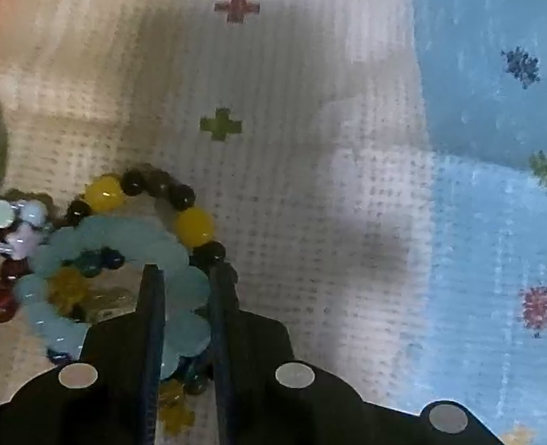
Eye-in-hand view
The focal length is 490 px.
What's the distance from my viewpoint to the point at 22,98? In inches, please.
7.2 in
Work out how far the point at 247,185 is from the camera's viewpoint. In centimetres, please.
18.3 cm
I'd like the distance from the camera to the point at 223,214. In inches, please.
7.1 in
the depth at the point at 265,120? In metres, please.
0.190 m
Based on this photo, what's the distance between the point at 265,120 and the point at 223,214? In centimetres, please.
4.1 cm
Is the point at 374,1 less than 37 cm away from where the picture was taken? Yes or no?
yes
